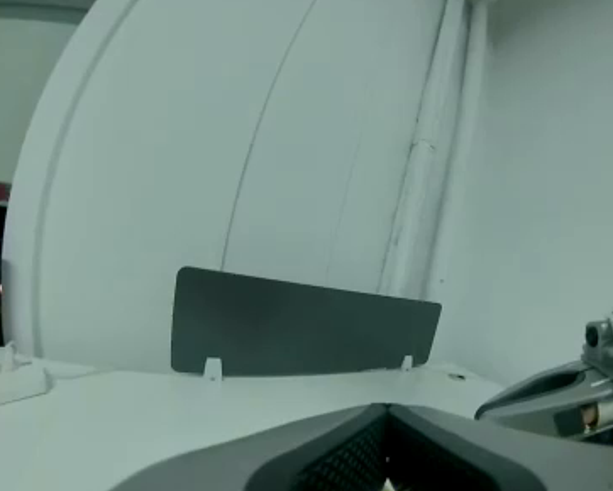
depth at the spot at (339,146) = 79 centimetres.
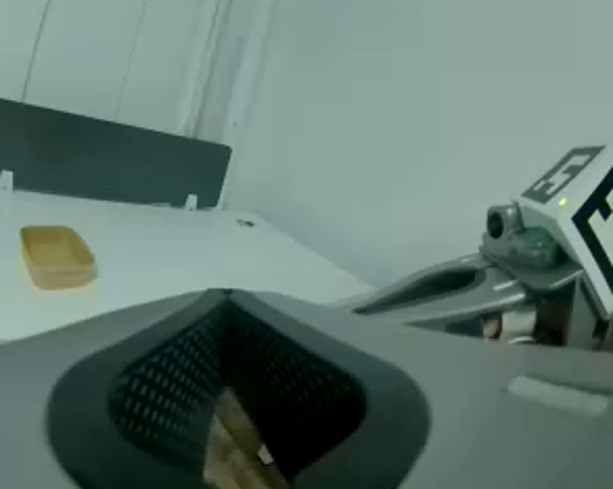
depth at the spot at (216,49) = 93 centimetres.
